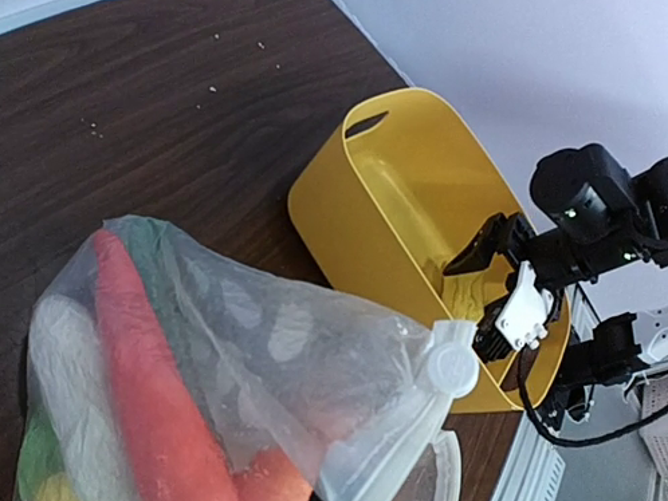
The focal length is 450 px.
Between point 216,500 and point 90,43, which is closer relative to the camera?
point 216,500

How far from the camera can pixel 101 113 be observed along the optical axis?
35.1cm

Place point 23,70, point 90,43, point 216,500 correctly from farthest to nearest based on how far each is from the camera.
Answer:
1. point 90,43
2. point 23,70
3. point 216,500

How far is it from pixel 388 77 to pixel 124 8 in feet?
1.273

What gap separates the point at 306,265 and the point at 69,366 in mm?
264

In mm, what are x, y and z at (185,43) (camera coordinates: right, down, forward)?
(-161, -224, 437)

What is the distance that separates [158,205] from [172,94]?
4.91 inches

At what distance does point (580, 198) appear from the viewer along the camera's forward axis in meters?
0.298

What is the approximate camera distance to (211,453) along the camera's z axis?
0.568 feet

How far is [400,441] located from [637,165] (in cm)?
68.7

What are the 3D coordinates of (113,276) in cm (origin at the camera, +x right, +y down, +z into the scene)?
(-12.0, 1.4, 22.6)

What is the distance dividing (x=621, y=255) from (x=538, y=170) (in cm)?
10.3

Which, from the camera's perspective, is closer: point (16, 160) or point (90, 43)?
point (16, 160)

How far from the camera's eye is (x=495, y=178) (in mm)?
467

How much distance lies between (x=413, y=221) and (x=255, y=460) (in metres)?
0.389

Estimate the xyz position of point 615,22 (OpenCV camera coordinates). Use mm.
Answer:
(392, -321, 492)

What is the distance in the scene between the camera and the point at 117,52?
0.382 m

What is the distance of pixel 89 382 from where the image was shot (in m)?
0.177

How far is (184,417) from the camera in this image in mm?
176

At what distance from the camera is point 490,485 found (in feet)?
1.484

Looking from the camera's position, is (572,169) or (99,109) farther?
(99,109)

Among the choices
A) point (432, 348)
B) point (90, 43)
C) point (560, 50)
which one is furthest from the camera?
point (560, 50)

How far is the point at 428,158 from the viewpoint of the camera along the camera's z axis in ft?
1.642
